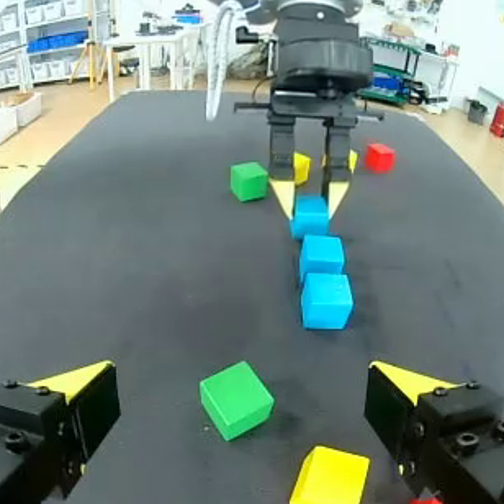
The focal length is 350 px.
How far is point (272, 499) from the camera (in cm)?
15.0
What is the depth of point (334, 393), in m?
0.206
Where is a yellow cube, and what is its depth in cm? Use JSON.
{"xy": [329, 488], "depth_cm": 13.1}
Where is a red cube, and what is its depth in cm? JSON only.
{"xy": [380, 159], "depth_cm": 44.6}
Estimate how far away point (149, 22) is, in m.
2.090
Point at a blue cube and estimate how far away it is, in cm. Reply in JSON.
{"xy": [326, 292], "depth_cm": 23.6}
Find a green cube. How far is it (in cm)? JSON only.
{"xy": [234, 396], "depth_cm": 17.0}
